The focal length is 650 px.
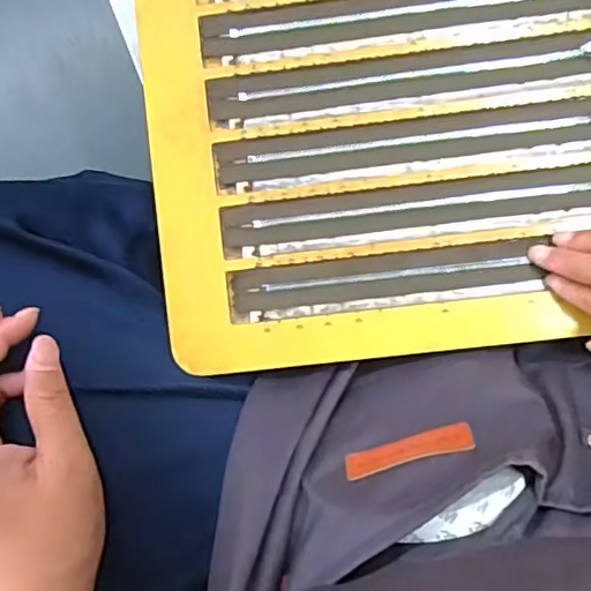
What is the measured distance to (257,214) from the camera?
41.1 cm

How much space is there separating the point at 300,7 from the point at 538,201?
0.636ft

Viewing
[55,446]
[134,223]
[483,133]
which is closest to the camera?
[55,446]

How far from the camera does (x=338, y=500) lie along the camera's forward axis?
1.121 feet

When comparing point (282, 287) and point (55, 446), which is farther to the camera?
point (282, 287)

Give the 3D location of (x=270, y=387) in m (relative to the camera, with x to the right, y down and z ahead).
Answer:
(-0.015, 0.057, 0.412)

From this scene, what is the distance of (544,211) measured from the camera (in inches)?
15.47

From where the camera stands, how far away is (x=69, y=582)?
298 millimetres

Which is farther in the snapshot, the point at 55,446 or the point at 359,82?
the point at 359,82

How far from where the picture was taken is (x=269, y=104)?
0.410 m

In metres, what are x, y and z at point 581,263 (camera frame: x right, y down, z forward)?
(0.164, -0.018, 0.365)

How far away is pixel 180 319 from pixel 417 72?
21.6cm

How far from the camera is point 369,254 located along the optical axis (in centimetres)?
40.3

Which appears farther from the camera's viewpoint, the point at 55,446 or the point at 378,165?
the point at 378,165

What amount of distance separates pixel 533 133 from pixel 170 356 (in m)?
0.268

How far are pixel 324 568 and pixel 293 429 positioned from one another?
84 millimetres

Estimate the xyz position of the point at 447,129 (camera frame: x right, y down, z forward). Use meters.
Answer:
(0.095, -0.104, 0.397)

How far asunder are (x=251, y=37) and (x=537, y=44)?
18.1cm

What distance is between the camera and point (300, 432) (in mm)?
382

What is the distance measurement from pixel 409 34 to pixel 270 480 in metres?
0.282

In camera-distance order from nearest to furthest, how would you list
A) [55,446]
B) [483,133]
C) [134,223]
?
[55,446]
[483,133]
[134,223]

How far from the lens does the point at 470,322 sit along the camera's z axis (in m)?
0.400

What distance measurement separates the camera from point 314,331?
40.7cm
